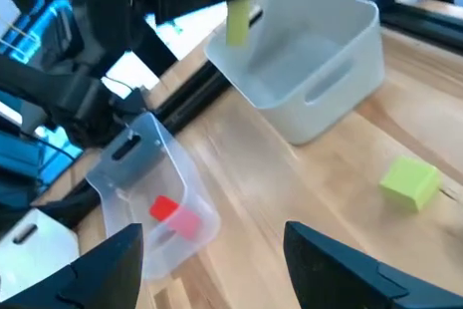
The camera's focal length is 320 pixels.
<question>Is the yellow-green block at (411, 182) positioned to the left or right of the gripper in this frame?
A: right
B: left</question>
<answer>A: right</answer>
<question>How far does the yellow-green block at (411, 182) lie from the point of view of this shot?
A: 5.2 centimetres
B: 8.7 centimetres
C: 24.9 centimetres
D: 14.8 centimetres</question>
<answer>C: 24.9 centimetres</answer>
